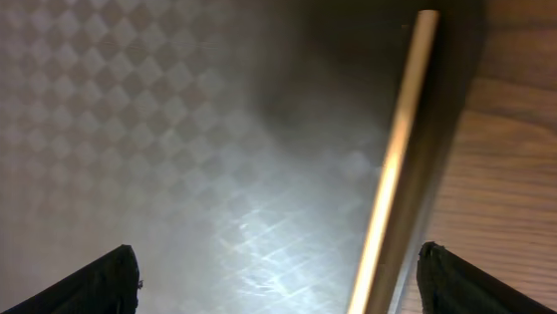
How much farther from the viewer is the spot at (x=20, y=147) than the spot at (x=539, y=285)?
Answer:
Around 4.2 centimeters.
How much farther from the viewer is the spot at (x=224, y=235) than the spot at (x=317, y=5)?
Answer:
Around 2.9 centimeters.
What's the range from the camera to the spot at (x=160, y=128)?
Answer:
Around 17.6 centimeters.
